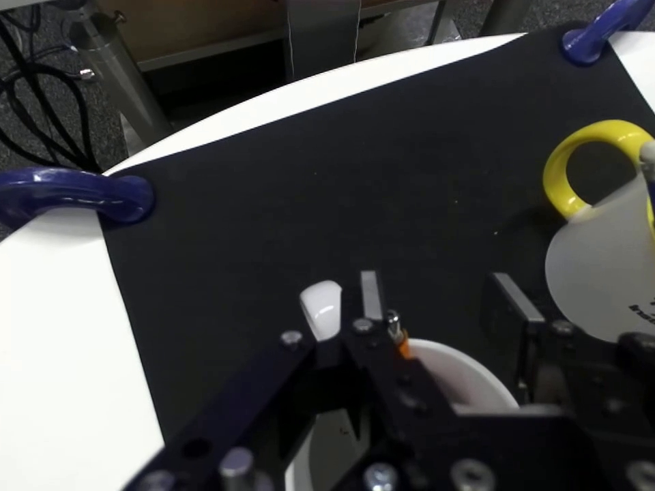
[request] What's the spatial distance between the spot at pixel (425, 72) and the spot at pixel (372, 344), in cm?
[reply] 26.2
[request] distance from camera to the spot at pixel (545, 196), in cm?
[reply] 29.8
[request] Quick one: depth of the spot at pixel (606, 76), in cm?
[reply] 32.6
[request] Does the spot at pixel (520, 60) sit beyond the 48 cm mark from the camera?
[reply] no
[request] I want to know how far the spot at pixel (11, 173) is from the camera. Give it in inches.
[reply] 10.2
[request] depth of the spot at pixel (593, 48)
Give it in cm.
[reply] 32.4
